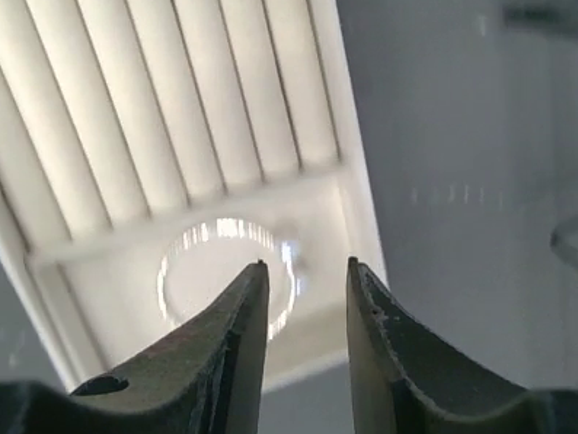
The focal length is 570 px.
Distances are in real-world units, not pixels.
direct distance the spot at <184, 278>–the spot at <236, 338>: 15.2 cm
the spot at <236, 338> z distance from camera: 9.5 cm
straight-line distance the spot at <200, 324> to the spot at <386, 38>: 16.9 cm
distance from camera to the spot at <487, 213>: 27.7 cm
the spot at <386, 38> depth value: 23.2 cm
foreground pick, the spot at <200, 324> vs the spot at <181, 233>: the spot at <200, 324>
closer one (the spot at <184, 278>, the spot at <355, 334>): the spot at <355, 334>
